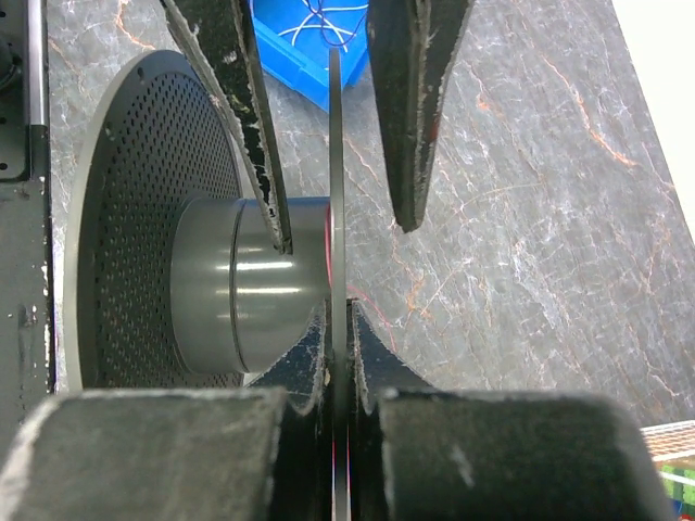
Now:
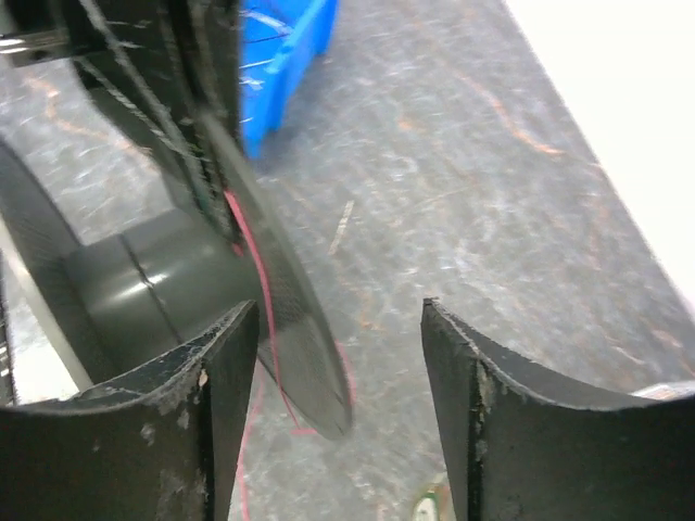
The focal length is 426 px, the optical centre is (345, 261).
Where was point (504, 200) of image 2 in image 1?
[571, 204]
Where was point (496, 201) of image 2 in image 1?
[563, 204]
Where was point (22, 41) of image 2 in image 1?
moved
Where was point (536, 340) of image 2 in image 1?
[578, 354]
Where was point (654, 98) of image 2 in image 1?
out of view
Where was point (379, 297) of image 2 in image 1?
[431, 282]
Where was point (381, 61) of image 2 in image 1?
[471, 31]
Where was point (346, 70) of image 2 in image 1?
hidden
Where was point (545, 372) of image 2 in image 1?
on the gripper
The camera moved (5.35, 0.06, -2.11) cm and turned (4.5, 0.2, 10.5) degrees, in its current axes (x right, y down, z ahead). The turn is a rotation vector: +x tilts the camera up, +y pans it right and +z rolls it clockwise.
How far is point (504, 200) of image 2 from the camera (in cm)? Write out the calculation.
In image 1: (571, 204)
Lens distortion: small
Corrected for the turn = (571, 204) rotated by (-4.5, -0.2, -10.5) degrees = (556, 198)
Shift in x = 556 - 504 = 52 px
Pixels from centre = 556 - 345 = 211 px
Depth = (focal length * move right - pixels from centre * move ahead) / shift = (426 * 5.35 - 211 * (-2.11)) / 52 = (2279.1 - (-445.21)) / 52 = 2724.31 / 52 = 52.4 cm
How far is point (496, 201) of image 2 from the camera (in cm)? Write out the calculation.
In image 1: (563, 204)
Lens distortion: small
Corrected for the turn = (563, 204) rotated by (-4.5, -0.2, -10.5) degrees = (548, 200)
Shift in x = 548 - 496 = 52 px
Pixels from centre = 548 - 345 = 203 px
Depth = (focal length * move right - pixels from centre * move ahead) / shift = (426 * 5.35 - 203 * (-2.11)) / 52 = (2279.1 - (-428.33)) / 52 = 2707.43 / 52 = 52.1 cm
